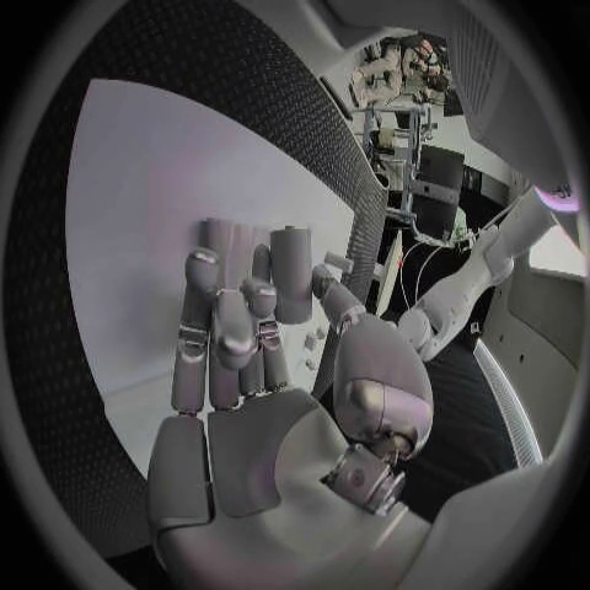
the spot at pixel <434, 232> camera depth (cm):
86.8
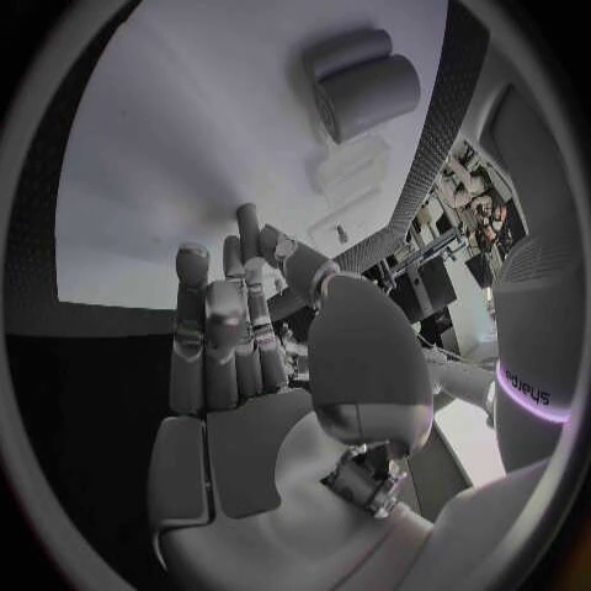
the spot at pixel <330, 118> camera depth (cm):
7.1
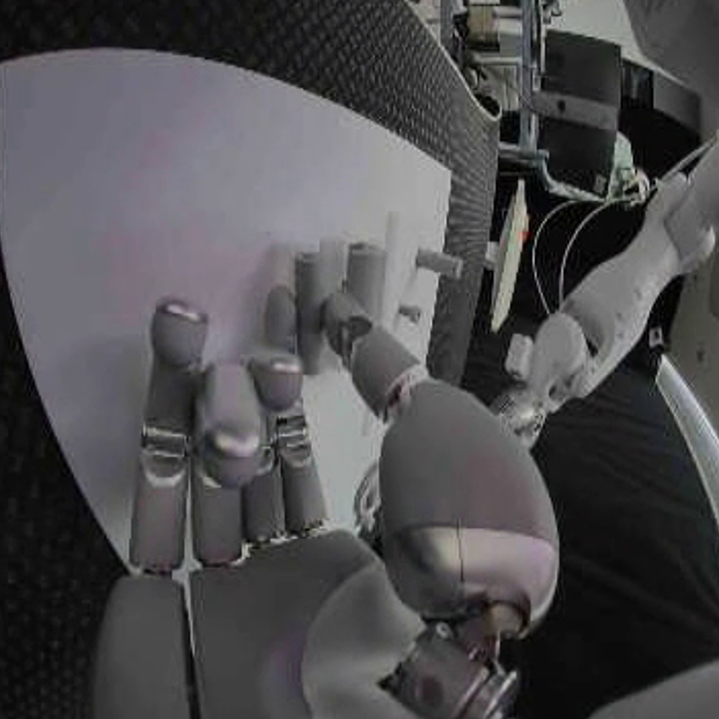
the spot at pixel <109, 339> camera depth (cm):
7.3
